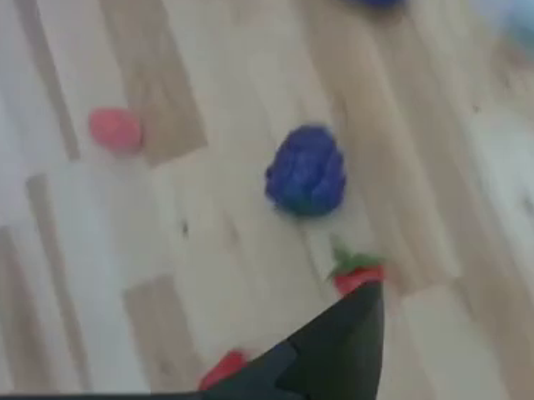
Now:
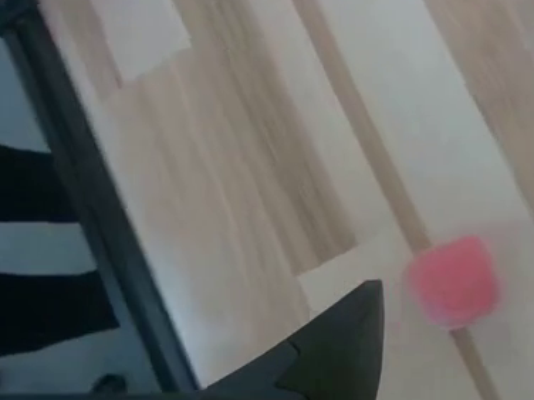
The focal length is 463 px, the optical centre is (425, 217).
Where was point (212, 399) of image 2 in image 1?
on the gripper
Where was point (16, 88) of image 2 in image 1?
out of view
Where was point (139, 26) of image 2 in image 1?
out of view
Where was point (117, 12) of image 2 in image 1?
out of view
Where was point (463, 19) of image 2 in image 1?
out of view
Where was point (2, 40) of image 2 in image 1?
out of view
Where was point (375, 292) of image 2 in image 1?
on the gripper
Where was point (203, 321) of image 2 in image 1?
out of view
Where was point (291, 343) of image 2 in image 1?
on the gripper
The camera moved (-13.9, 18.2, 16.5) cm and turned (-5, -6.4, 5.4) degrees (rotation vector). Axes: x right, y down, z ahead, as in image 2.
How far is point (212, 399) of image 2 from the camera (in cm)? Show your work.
Match in image 1: it moves with the camera, so can't triangulate
Depth by eye ≈ 3.8 cm
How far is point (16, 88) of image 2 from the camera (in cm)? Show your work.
Match in image 1: out of view, so can't triangulate
Depth by eye ≈ 19.4 cm
